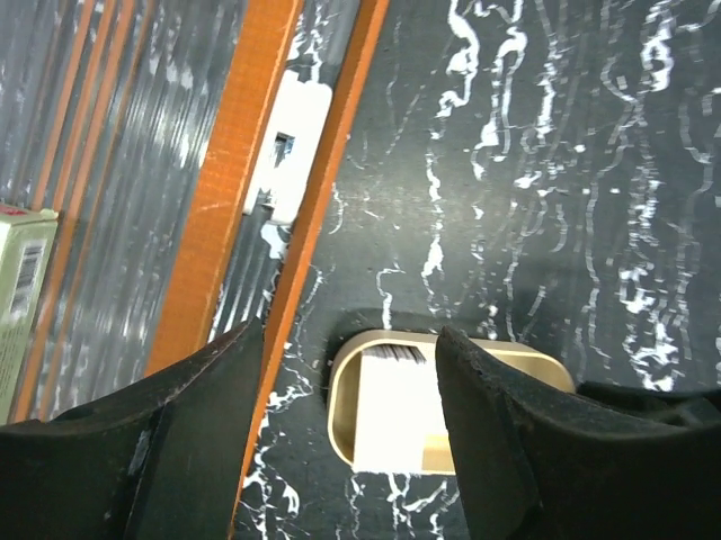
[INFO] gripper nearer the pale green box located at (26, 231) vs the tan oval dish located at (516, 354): The tan oval dish.
